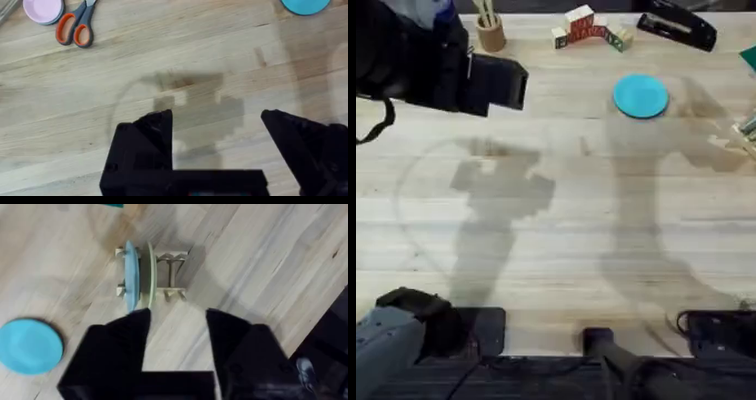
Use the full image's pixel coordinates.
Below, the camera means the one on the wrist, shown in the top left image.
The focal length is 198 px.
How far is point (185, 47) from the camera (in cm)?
43.2
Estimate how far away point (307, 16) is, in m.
0.428
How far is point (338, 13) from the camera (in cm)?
42.8
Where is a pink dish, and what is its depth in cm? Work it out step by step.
Pixel: (41, 9)
Edge pixels: (25, 12), (64, 12)
Size in pixels = 64 − 25 = 39 px
Physical size ≈ 7.8 cm
Depth = focal length × physical size ÷ size in pixels = 198 × 7.8 ÷ 39 = 39.6 cm
